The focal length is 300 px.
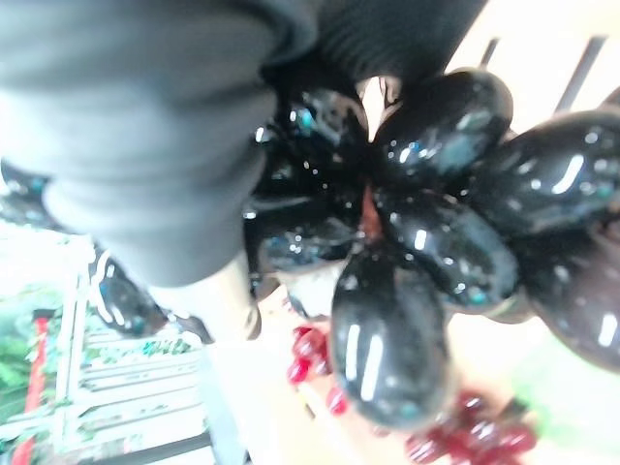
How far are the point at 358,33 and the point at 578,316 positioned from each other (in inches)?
2.96

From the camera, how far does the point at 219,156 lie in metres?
0.05

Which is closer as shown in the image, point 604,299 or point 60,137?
point 60,137

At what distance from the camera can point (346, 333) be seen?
0.07 m

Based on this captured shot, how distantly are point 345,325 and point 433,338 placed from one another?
18 mm

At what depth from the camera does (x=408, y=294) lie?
6.6cm

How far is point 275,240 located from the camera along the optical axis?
0.256 ft

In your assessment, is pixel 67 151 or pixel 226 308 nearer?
pixel 67 151

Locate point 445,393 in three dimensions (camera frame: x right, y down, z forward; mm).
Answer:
(32, 31, 65)

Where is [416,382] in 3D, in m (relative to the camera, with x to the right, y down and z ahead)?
(0.024, 0.027, 0.062)

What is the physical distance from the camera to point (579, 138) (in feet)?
0.20

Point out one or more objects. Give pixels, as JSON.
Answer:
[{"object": "black grapes", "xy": [426, 242]}]

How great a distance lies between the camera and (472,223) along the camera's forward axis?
6.9cm

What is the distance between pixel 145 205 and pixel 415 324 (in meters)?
0.06

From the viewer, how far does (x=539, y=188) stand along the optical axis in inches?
2.51

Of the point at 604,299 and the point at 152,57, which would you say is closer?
the point at 152,57

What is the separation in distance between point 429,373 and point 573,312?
0.04 m

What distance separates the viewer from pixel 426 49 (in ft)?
0.22
